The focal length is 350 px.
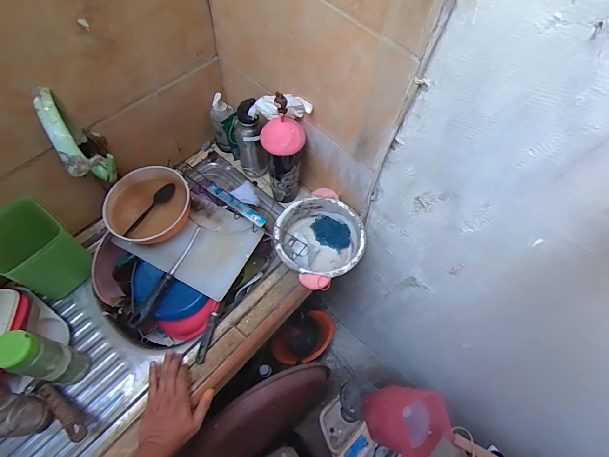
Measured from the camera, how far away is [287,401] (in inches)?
40.13

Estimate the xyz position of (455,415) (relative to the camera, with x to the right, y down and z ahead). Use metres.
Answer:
(0.476, 0.588, 1.114)

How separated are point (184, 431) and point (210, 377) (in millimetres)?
105

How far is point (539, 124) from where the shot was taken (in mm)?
428

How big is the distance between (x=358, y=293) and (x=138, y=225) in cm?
69.8

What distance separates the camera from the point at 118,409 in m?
0.73

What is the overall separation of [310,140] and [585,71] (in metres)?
0.51

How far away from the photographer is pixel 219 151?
1.03 meters

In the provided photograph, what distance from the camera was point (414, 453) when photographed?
832 mm

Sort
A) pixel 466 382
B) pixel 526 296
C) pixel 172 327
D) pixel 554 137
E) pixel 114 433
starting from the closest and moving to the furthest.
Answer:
1. pixel 554 137
2. pixel 526 296
3. pixel 114 433
4. pixel 172 327
5. pixel 466 382

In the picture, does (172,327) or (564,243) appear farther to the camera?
(172,327)

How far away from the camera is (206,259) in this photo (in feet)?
2.69

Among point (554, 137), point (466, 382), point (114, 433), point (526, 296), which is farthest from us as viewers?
point (466, 382)

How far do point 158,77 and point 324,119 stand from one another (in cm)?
42.2

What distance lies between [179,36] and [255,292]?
605 millimetres

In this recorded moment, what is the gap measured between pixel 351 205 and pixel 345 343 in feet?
2.67

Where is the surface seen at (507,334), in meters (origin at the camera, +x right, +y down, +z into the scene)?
(0.450, 0.235, 0.783)

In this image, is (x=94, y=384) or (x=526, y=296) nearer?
(x=526, y=296)

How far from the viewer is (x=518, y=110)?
17.11 inches

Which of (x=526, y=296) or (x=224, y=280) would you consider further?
(x=224, y=280)

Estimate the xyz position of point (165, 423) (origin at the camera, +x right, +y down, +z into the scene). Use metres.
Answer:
(-0.265, 0.373, 0.677)

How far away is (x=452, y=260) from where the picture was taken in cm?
71.6

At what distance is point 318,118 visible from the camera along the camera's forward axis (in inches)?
28.50
